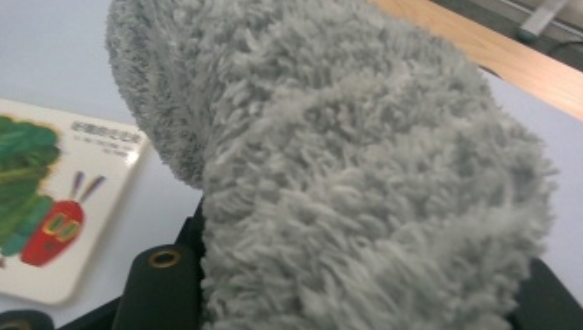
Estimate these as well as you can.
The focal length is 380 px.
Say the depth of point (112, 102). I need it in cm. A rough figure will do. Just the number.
30

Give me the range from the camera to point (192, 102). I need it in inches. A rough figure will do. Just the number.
3

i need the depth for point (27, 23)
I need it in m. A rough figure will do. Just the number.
0.35

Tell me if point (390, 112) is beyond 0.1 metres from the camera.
No

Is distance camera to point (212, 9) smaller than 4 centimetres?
No

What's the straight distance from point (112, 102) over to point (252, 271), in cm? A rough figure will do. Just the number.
28

